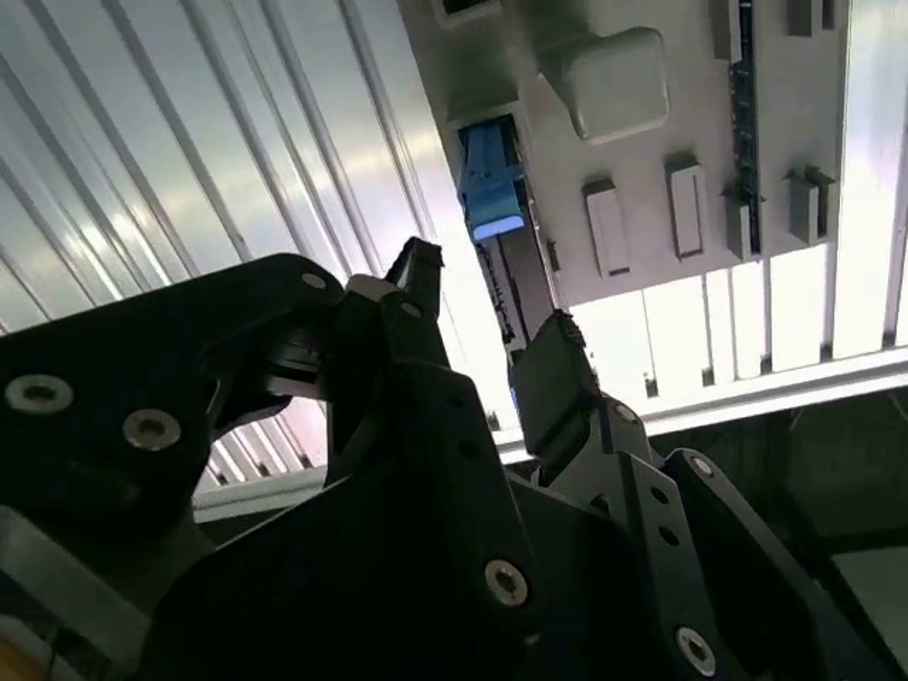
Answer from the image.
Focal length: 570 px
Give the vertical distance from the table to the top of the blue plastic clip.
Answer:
approximately 6.6 inches
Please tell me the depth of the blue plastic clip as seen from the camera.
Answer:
approximately 7.2 inches
